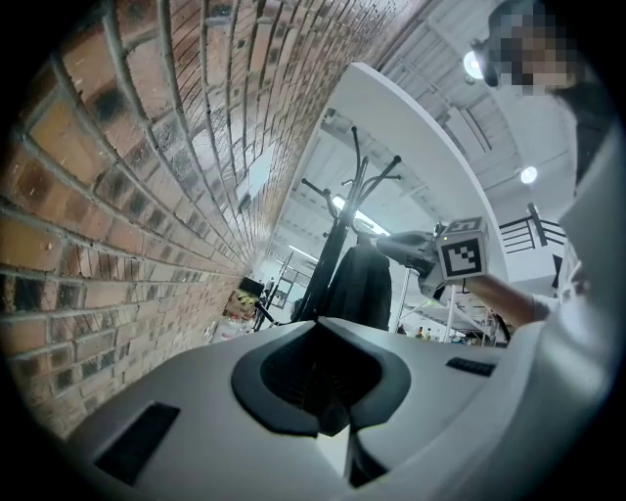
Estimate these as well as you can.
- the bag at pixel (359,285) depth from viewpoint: 26 cm.
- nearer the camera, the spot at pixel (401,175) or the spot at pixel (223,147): The spot at pixel (223,147).
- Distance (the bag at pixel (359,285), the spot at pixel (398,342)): 20 cm.
